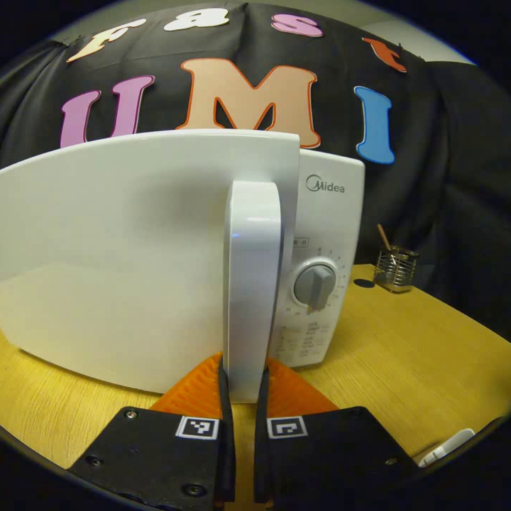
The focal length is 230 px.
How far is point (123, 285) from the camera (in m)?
0.115
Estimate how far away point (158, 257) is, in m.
0.110
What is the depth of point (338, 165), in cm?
14.1
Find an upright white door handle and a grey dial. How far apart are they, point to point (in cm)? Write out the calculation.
Upright white door handle: at (252, 284), depth ≈ 7.8 cm
Grey dial: at (315, 284), depth ≈ 16.6 cm
Gap in the image plane ≈ 5.4 cm
Depth gap = 16.6 - 7.8 = 8.8 cm
Distance = √(gap in the image plane² + depth gap²) = √(5.4² + 8.8²) = 10.3 cm
